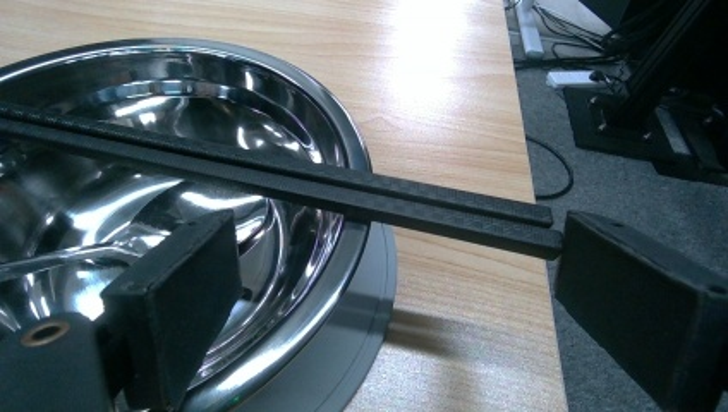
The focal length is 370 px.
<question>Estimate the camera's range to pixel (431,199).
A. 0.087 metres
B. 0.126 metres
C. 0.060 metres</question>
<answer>A</answer>
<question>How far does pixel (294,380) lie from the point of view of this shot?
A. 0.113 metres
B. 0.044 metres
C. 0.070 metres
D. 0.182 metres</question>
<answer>A</answer>
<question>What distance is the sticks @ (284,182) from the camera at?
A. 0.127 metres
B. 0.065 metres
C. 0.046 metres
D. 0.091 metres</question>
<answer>D</answer>
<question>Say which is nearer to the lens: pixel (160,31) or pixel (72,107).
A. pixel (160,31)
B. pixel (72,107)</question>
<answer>B</answer>
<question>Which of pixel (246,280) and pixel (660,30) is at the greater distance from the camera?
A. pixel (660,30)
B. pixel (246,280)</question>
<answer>A</answer>
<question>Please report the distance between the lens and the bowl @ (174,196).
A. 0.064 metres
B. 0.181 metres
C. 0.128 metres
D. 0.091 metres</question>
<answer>C</answer>
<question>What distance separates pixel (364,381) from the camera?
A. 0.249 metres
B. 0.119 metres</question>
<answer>B</answer>
